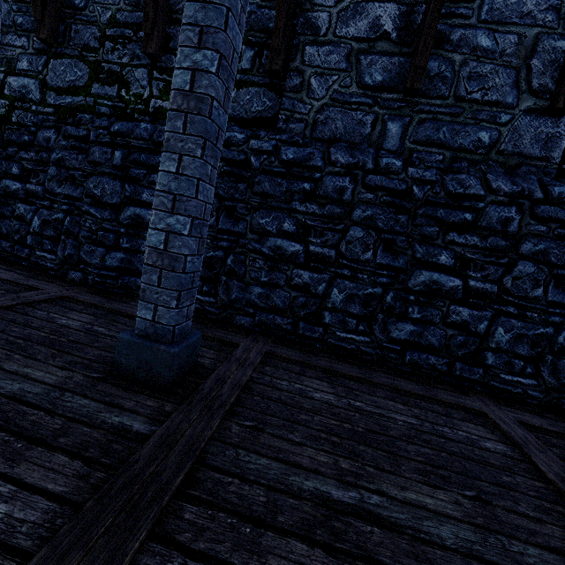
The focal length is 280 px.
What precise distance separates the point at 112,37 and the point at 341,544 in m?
7.26

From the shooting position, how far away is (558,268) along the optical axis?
369 cm

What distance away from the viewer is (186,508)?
1.45 m

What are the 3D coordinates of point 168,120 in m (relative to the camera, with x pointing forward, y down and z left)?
(2.20, -1.26, 0.89)

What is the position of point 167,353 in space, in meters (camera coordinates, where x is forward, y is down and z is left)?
(2.31, 0.58, 0.94)

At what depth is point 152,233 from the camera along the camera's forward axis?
7.55 ft

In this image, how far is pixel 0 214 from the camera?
5324 millimetres

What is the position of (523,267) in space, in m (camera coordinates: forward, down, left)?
(3.68, -0.20, -3.13)

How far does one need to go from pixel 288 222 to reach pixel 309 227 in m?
0.32

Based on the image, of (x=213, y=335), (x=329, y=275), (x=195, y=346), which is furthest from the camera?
(x=329, y=275)

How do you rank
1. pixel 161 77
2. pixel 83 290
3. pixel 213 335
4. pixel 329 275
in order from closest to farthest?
pixel 213 335 → pixel 329 275 → pixel 83 290 → pixel 161 77

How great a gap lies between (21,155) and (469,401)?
8.32 m

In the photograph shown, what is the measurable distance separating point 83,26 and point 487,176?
7052 mm

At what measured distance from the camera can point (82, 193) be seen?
15.9 ft

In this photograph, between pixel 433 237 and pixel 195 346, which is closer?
pixel 195 346

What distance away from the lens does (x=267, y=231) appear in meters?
4.18

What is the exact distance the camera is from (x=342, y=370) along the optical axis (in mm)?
3531

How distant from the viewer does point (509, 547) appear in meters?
1.63

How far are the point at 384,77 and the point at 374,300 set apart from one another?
326cm

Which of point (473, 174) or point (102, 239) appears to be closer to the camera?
point (473, 174)

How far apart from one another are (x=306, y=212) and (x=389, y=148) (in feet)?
5.18

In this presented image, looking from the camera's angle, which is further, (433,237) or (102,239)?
(102,239)

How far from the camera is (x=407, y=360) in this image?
155 inches
